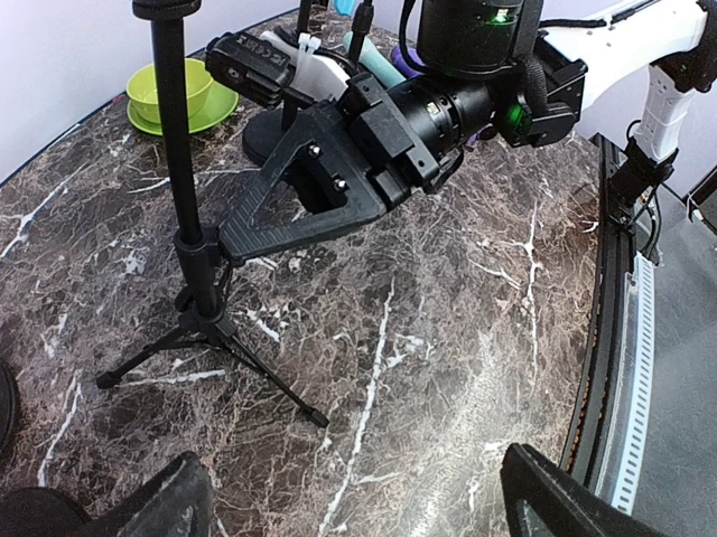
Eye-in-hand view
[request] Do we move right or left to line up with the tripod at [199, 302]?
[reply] left
